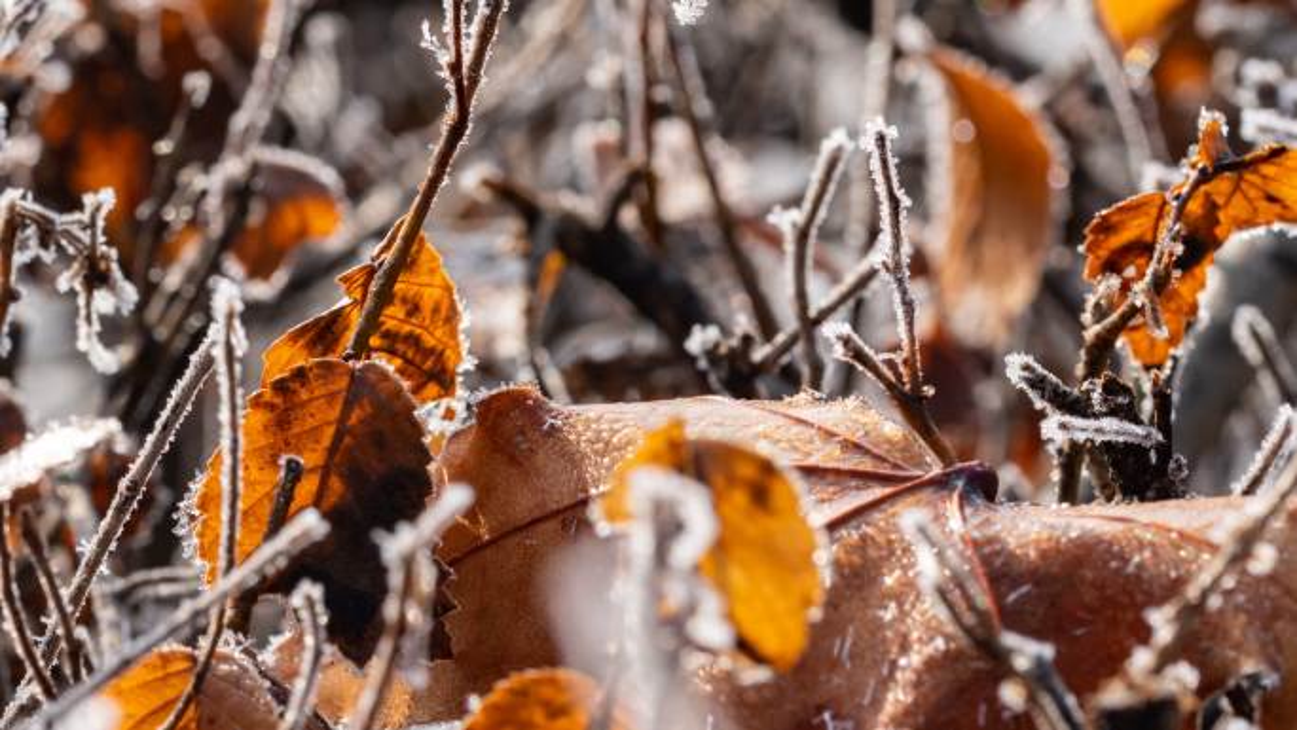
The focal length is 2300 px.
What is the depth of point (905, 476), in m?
0.245
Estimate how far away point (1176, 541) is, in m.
0.229
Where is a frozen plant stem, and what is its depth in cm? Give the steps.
Pixel: (1127, 313)
Opposite edges: (1059, 499), (1199, 165)
Span in pixels = sqrt((1199 - 1059)**2 + (499 - 165)**2) = 362 px
Actual span ~ 4.1 cm
Depth = focal length * actual span / span in pixels = 2300 * 4.1 / 362 = 26.0 cm
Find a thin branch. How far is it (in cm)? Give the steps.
Pixel: (226, 473)
Opposite edges: (173, 727), (234, 283)
Span in pixels = sqrt((234 - 173)**2 + (727 - 283)**2) = 448 px
Actual span ~ 4.4 cm
Depth = focal length * actual span / span in pixels = 2300 * 4.4 / 448 = 22.6 cm
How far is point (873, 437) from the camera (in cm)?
25.1
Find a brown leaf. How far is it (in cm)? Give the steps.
Pixel: (560, 488)
Opposite edges: (450, 567), (856, 401)
Span in pixels = sqrt((856 - 450)**2 + (567 - 401)**2) = 439 px
Actual span ~ 4.8 cm
Depth = focal length * actual span / span in pixels = 2300 * 4.8 / 439 = 25.1 cm
